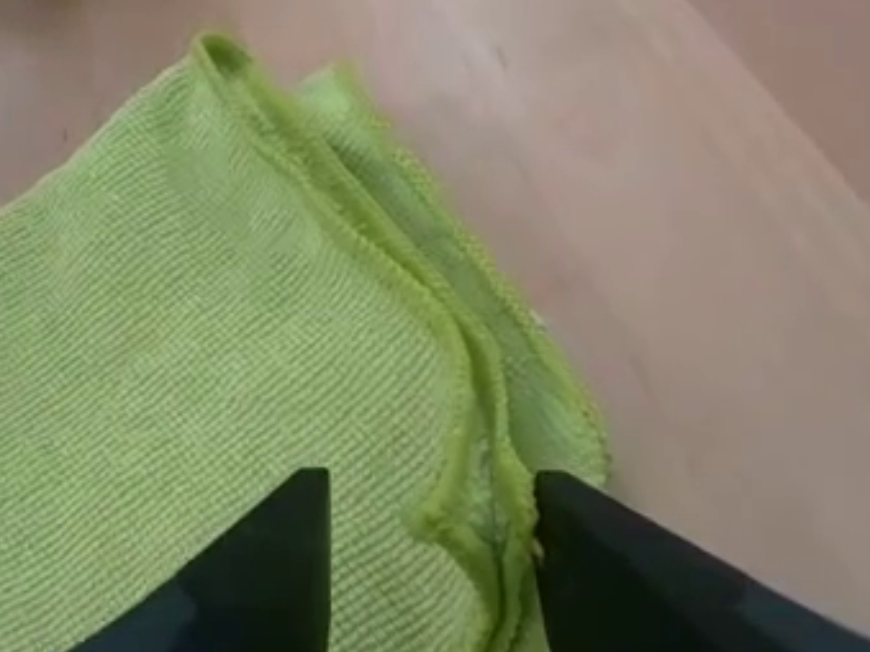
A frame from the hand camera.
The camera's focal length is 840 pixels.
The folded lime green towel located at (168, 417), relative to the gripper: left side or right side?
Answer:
Left.
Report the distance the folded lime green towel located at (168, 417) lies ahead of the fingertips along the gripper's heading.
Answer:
Roughly 59 mm ahead of the tips.
